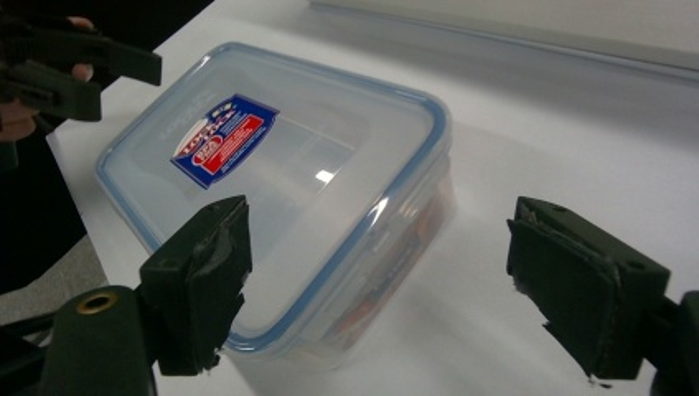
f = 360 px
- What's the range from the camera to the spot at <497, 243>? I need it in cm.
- The depth is 17.8cm.
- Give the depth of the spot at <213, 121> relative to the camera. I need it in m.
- Roughly 0.189m.
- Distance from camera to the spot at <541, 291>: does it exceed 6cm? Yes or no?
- Yes.
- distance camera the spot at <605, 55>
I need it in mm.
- It's about 203mm away.
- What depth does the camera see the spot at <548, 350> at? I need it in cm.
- About 14.8cm from the camera.
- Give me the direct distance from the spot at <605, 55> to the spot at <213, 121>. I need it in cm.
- Close to 22.2cm.
